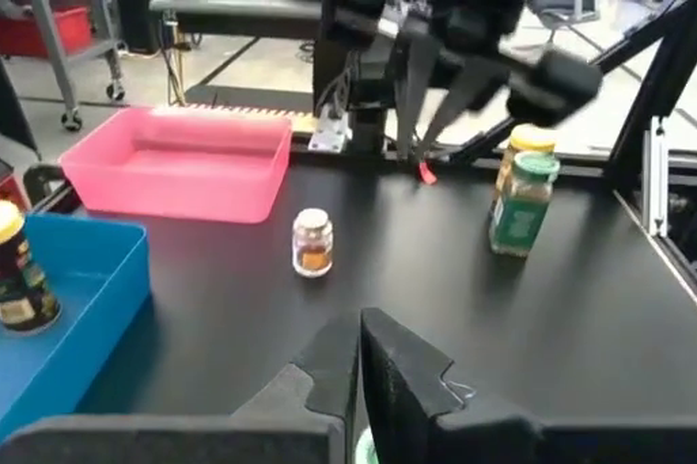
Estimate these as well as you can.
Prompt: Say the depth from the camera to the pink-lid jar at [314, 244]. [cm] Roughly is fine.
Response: 44 centimetres

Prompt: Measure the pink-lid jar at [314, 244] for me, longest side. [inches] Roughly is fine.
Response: 3 inches

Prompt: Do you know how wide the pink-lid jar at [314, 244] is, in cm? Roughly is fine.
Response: 4 centimetres

